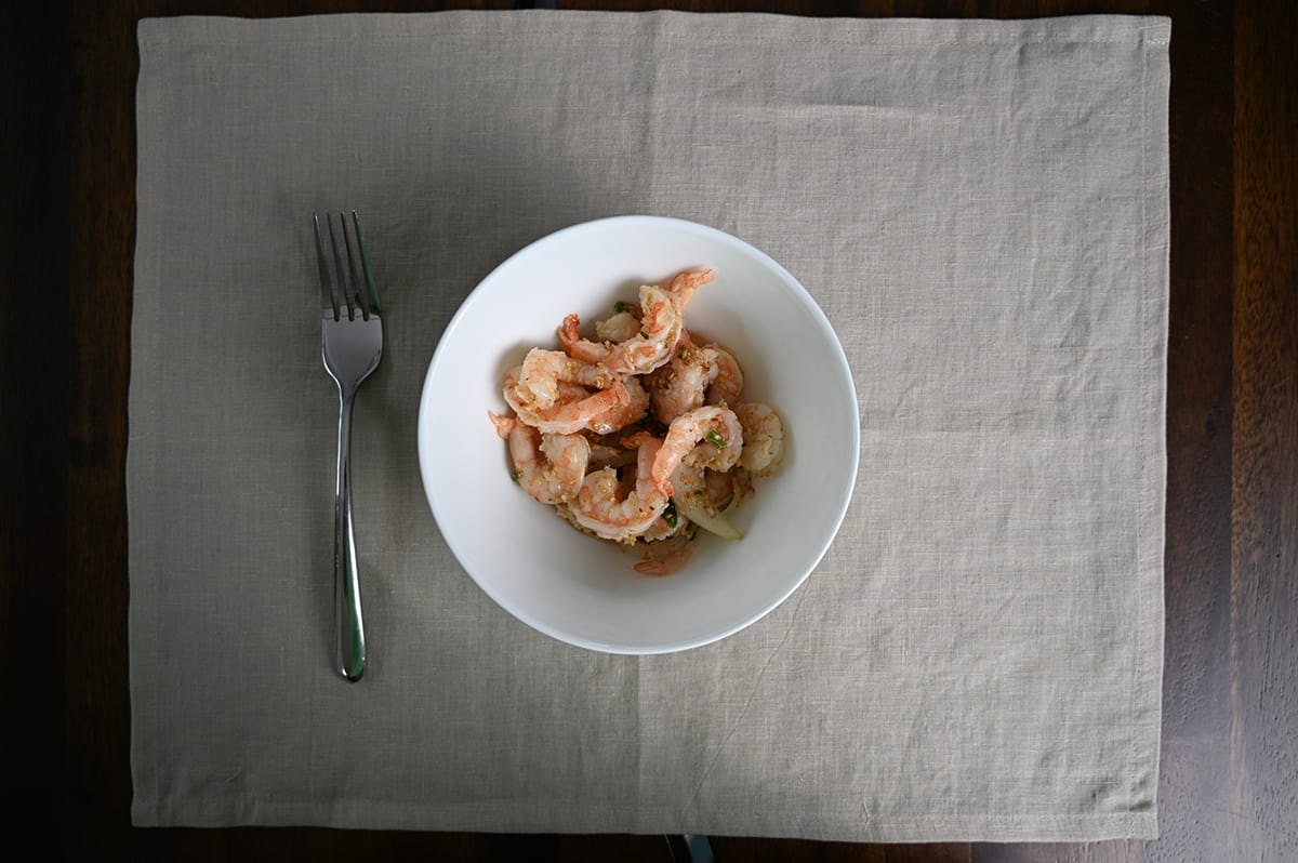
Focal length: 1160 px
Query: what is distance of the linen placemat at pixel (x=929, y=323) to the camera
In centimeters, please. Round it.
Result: 53
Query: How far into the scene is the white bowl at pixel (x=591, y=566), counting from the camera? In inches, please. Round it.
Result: 19
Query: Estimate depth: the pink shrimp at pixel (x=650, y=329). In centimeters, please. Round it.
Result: 45
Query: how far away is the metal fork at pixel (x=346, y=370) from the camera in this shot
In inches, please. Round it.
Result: 20
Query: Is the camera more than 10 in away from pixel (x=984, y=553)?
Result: yep
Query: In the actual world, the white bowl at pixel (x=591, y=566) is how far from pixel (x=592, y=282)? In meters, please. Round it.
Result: 0.12
